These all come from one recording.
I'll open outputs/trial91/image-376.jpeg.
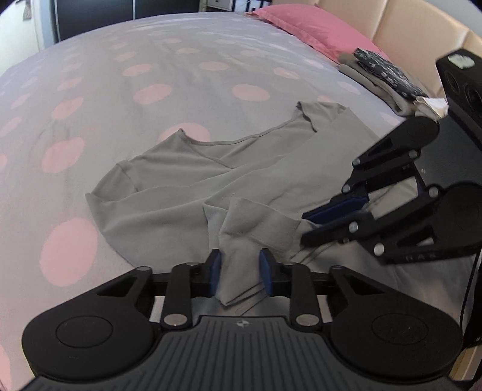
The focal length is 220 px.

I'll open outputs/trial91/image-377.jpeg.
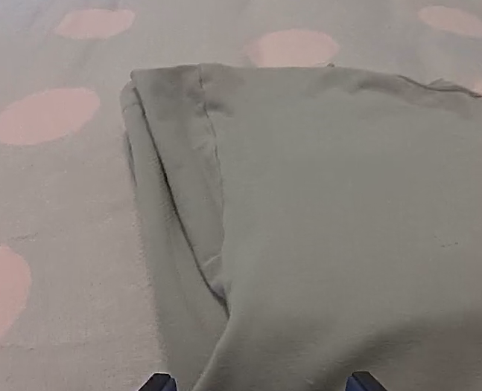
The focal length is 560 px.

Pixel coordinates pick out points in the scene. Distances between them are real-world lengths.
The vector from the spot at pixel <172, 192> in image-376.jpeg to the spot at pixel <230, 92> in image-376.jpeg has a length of 25.5 cm.
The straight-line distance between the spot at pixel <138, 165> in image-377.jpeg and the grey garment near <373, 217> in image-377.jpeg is 11.3 cm.
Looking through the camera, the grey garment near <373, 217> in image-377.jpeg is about 23.6 cm away.
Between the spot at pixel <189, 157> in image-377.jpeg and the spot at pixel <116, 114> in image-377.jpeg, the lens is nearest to the spot at pixel <189, 157> in image-377.jpeg.
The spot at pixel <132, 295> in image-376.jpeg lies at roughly 7.0 cm from the camera.
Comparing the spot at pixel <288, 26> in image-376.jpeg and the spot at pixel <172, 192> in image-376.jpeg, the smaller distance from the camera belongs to the spot at pixel <172, 192> in image-376.jpeg.
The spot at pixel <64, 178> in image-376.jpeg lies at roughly 21.4 cm from the camera.
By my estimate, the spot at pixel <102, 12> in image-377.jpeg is 49.0 cm from the camera.
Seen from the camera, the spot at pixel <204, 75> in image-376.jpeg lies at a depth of 41.1 cm.
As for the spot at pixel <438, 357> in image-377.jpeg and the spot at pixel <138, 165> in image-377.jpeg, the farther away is the spot at pixel <138, 165> in image-377.jpeg.
